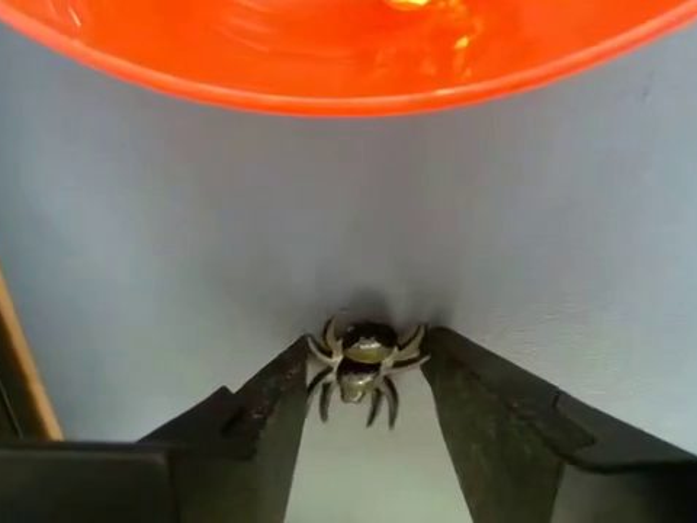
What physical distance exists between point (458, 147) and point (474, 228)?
0.017m

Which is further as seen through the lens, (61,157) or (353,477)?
(353,477)

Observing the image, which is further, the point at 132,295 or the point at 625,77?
the point at 132,295

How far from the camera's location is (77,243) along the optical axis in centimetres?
10.2

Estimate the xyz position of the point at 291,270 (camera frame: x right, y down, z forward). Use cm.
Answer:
(-1.3, 0.2, 10.1)

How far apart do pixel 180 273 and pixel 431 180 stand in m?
0.058

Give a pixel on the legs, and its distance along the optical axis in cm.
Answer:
(323, 349), 10.4 cm

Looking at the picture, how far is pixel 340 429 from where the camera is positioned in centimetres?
11.6

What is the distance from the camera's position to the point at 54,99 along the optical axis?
8.8 centimetres

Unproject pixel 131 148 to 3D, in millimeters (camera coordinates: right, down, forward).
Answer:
(-44, -23, 92)

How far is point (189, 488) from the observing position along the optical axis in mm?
36

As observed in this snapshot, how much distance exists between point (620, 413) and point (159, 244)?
0.366ft

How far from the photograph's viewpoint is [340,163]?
0.091 m

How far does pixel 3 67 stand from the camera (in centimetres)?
8.6

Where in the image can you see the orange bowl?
[330, 53]

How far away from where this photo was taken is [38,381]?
0.384 ft

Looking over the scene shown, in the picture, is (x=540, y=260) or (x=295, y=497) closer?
(x=540, y=260)

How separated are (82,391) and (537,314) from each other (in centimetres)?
11.4

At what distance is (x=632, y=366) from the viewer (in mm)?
106
